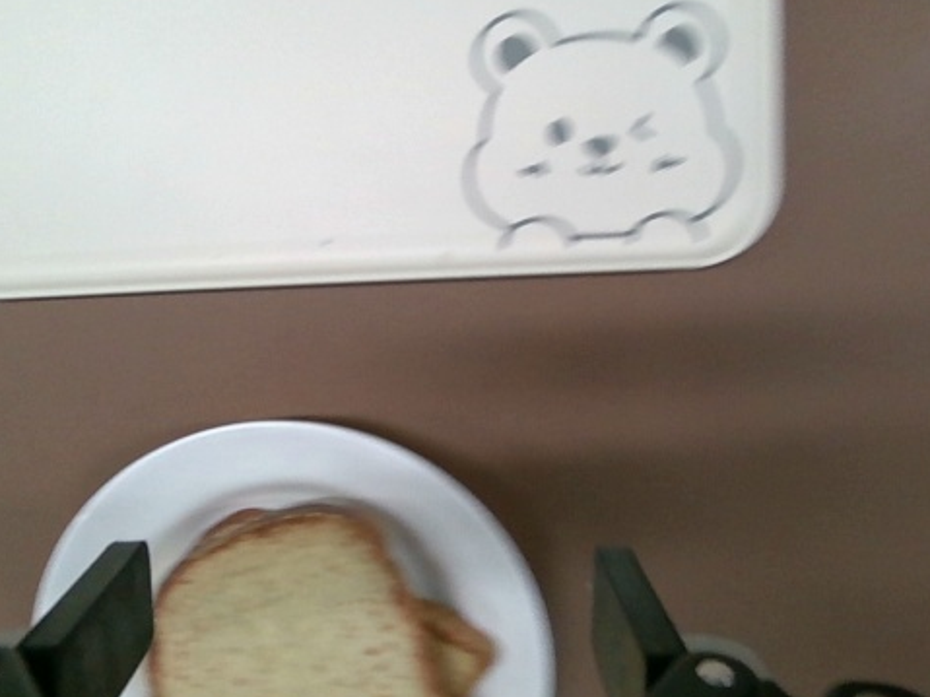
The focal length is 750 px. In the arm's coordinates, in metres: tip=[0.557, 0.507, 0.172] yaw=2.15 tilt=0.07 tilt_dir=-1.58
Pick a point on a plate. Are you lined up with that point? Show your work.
Plate: at (455, 552)
Going straight down, the gripper lands at: (425, 393)
Error right in the picture ≈ 0.013 m
Error up in the picture ≈ -0.064 m
Picture right, in the arm's axes = (cos(yaw), sin(yaw)) = (cos(2.15), sin(2.15)) = (-0.547, 0.837)
Picture up, in the arm's axes = (-sin(yaw), cos(yaw)) = (-0.837, -0.547)
Move = error right * picture right + error up * picture up = 0.013 * (-0.547, 0.837) + (-0.064) * (-0.837, -0.547) = (0.046, 0.046) m
Goal = tip + move = (0.557, 0.507) + (0.046, 0.046) = (0.603, 0.553) m
Distance to move = sqrt(0.046^2 + 0.046^2) = 0.065 m
Lined up (within 0.02 m)? 0.065 >= 0.02, so no
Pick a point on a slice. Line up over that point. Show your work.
Slice: at (292, 647)
Going straight down, the gripper lands at: (425, 393)
Error right in the picture ≈ -0.055 m
Error up in the picture ≈ -0.101 m
Picture right, in the arm's axes = (cos(yaw), sin(yaw)) = (cos(2.15), sin(2.15)) = (-0.547, 0.837)
Picture up, in the arm's axes = (-sin(yaw), cos(yaw)) = (-0.837, -0.547)
Move = error right * picture right + error up * picture up = -0.055 * (-0.547, 0.837) + (-0.101) * (-0.837, -0.547) = (0.115, 0.009) m
Goal = tip + move = (0.557, 0.507) + (0.115, 0.009) = (0.672, 0.516) m
Distance to move = sqrt(0.115^2 + 0.009^2) = 0.115 m
Lined up to begin with (within 0.02 m)? 0.115 >= 0.02, so no
